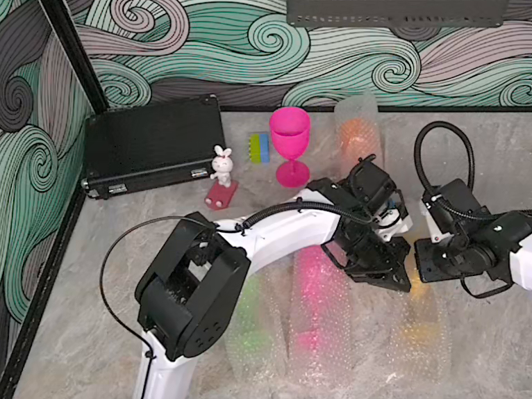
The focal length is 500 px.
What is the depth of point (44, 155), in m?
1.033
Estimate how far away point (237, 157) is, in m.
1.147
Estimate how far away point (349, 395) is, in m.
0.818
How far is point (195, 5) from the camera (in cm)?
106.4
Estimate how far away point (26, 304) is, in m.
0.965
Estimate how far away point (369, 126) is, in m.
1.088
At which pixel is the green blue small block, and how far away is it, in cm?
(258, 146), 114.5 cm
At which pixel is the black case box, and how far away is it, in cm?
(179, 140), 117.7 cm
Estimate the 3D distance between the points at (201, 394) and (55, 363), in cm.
25.6
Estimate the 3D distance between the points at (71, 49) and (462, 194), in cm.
89.3
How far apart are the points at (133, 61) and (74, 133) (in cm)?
21.0
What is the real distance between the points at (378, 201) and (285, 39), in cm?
52.3
